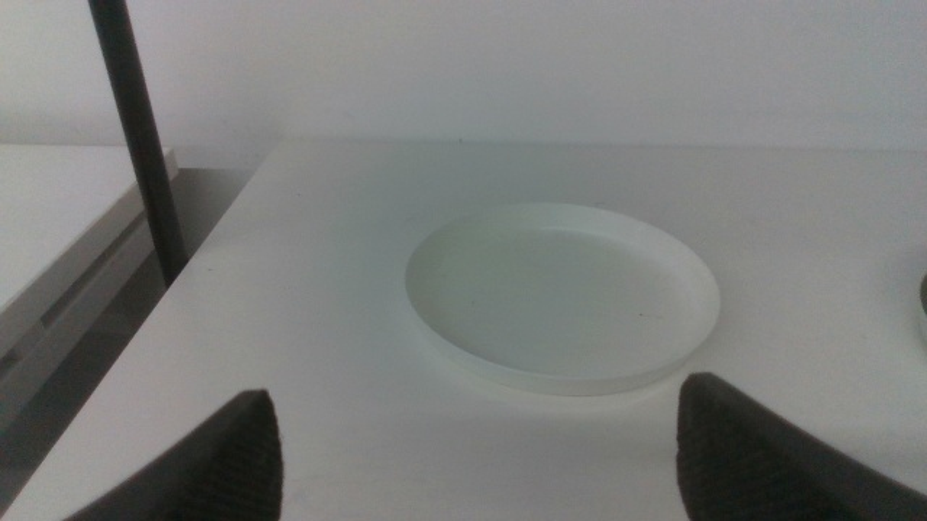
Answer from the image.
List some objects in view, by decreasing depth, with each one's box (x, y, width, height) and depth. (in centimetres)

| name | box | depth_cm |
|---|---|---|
| white round tray | [406, 204, 314, 191] | 40.3 |
| black metal pole | [88, 0, 100, 287] | 37.1 |

